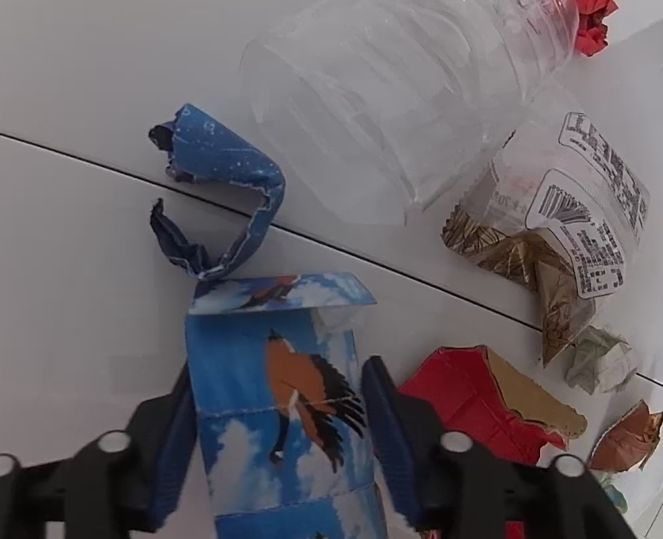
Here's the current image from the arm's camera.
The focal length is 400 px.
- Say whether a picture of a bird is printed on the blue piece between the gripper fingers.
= Yes, the blue piece shows a bird with orange-brown and black plumage.
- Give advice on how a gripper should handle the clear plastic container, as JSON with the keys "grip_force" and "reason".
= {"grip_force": "gentle", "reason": "The thin plastic can crumple or slip if squeezed hard."}
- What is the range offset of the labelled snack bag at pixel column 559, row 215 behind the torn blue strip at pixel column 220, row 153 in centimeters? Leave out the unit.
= 2.7
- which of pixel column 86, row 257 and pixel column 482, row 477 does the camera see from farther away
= pixel column 86, row 257
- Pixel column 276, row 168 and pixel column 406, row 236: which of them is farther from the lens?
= pixel column 406, row 236
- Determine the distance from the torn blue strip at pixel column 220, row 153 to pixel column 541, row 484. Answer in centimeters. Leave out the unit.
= 10.9
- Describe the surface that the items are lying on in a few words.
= White surface with dark seams
